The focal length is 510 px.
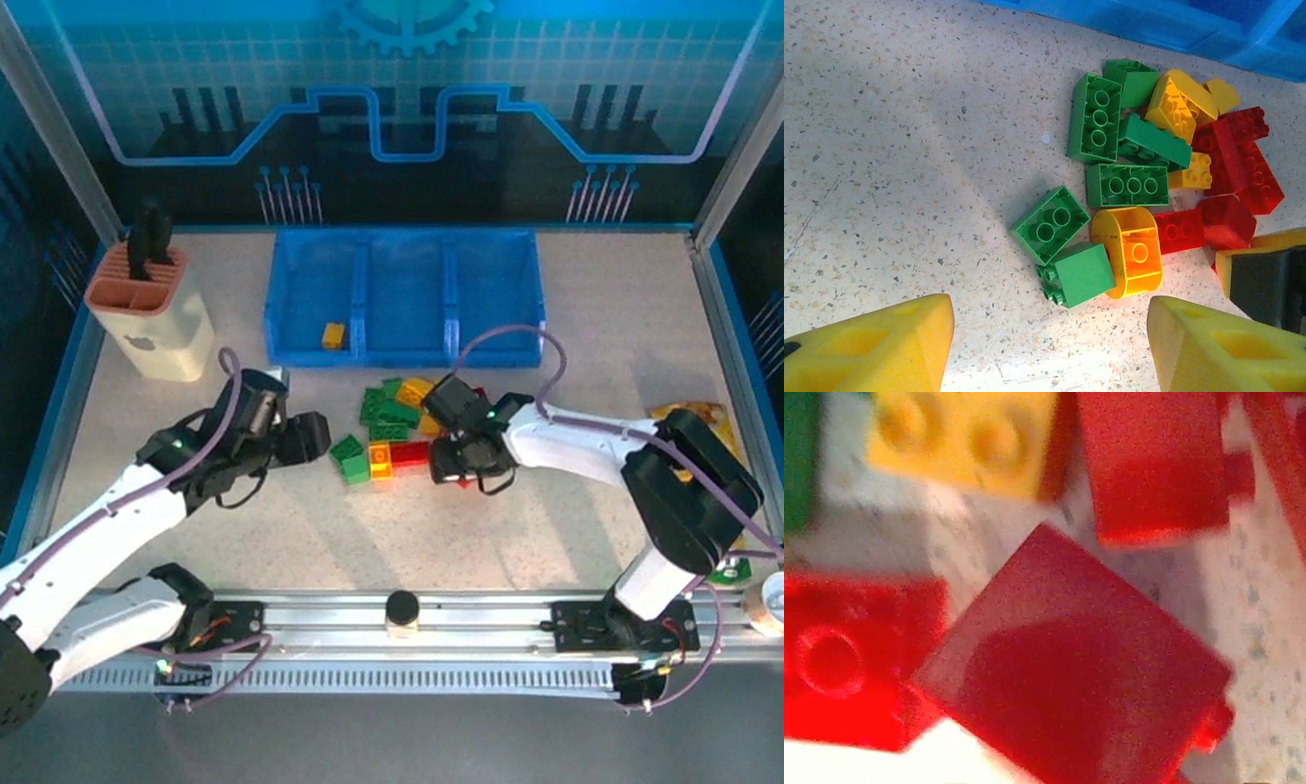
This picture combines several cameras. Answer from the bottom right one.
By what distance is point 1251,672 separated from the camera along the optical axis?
0.10 meters

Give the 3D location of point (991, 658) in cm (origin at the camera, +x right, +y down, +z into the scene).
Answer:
(-0.8, 1.1, 7.7)

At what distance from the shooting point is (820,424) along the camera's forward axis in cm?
11.4

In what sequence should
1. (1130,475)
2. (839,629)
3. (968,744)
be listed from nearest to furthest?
(1130,475) < (839,629) < (968,744)

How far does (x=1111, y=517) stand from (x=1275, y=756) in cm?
6.7

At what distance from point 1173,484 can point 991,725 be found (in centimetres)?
4.4

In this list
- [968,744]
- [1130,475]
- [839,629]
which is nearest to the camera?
[1130,475]

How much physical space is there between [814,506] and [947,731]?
57mm

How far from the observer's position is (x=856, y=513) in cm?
11.6

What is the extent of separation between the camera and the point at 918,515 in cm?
11.3

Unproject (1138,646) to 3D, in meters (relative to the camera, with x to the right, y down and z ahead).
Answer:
(0.014, 0.009, 0.074)

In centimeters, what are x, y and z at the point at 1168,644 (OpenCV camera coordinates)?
(1.8, 0.8, 7.3)

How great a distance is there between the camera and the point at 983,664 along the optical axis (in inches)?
3.04

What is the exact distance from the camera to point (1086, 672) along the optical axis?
7.5 centimetres

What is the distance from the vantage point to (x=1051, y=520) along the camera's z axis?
10.7cm

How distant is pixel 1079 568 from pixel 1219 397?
0.101ft

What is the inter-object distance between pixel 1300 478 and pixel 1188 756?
2.42 inches

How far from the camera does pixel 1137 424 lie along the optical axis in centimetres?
7.1

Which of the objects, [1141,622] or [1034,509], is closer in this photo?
[1141,622]

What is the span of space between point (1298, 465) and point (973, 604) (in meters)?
0.05

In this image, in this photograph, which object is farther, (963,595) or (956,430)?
(963,595)

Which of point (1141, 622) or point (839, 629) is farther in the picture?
point (839, 629)

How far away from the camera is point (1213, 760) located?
105mm
